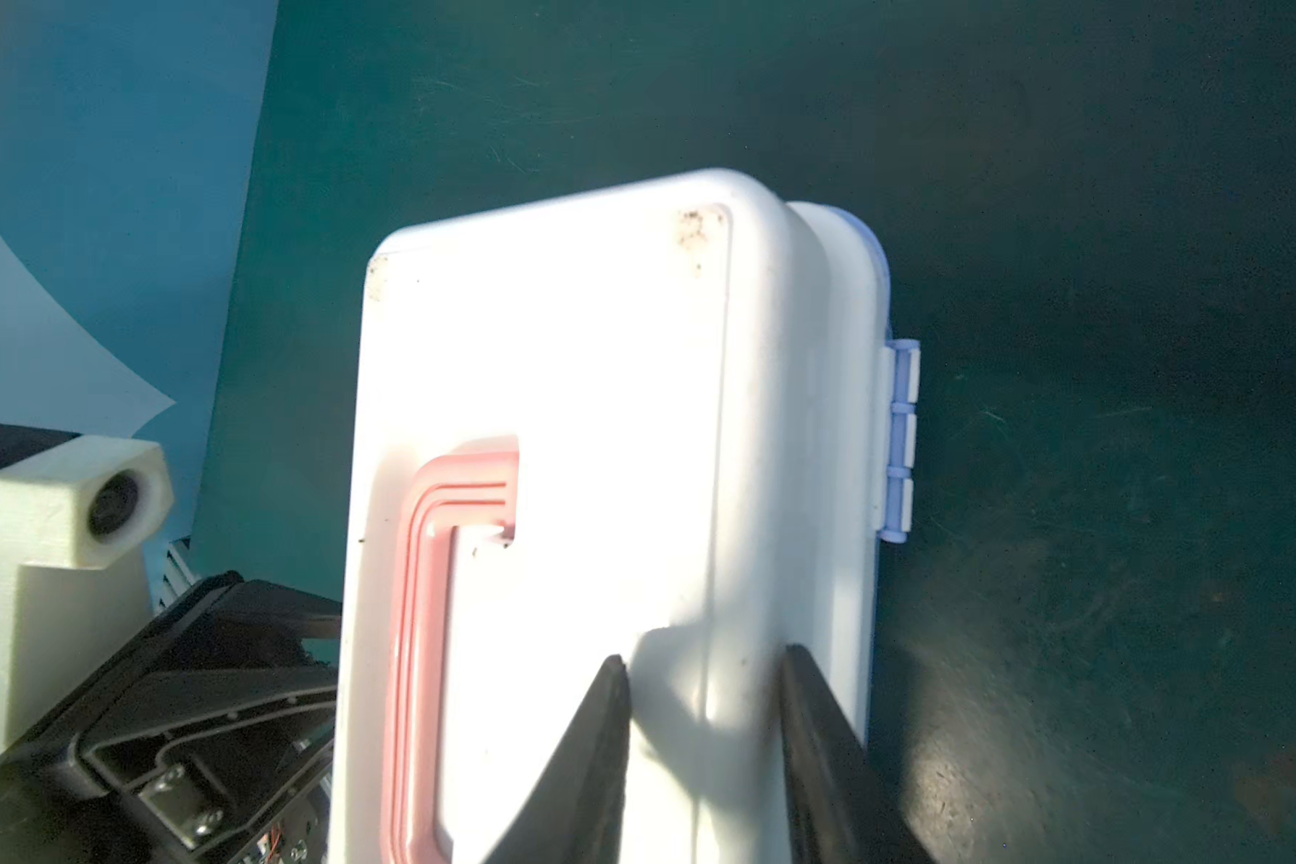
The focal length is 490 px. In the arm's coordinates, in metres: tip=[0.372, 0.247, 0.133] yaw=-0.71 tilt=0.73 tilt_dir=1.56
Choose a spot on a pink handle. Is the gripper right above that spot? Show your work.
Pink handle: pixel (465, 484)
Where the gripper would land: (684, 691)
Gap right in the picture ≈ -0.060 m
Gap up in the picture ≈ 0.036 m
Picture right, in the arm's axes = (cos(yaw), sin(yaw)) = (cos(-0.71), sin(-0.71)) = (0.758, -0.652)
Picture up, in the arm's axes = (-sin(yaw), cos(yaw)) = (0.652, 0.758)
Move = gap right * picture right + gap up * picture up = -0.060 * (0.758, -0.652) + 0.036 * (0.652, 0.758) = (-0.022, 0.066) m
Target = tip + move = (0.372, 0.247) + (-0.022, 0.066) = (0.350, 0.313) m
Length of the move = sqrt((-0.022)^2 + 0.066^2) = 0.070 m
Lined up (within 0.02 m)? 0.070 >= 0.02, so no
